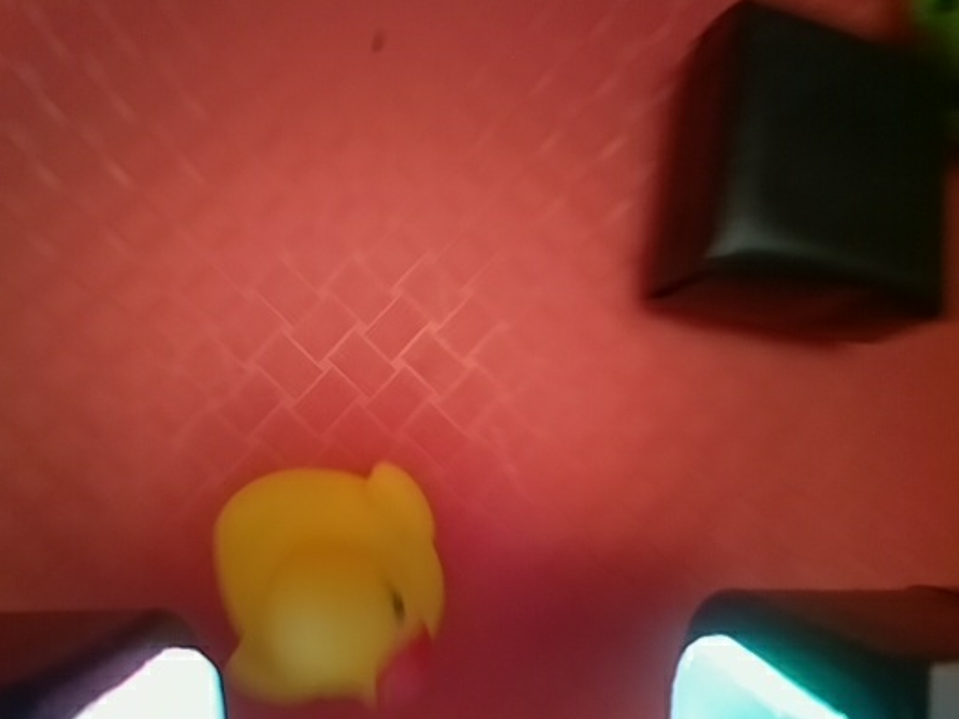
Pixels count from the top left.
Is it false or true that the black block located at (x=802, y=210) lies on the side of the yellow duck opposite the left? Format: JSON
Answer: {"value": "true"}
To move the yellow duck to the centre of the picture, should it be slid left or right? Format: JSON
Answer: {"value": "right"}
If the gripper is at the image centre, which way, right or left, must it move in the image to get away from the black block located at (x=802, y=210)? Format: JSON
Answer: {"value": "left"}
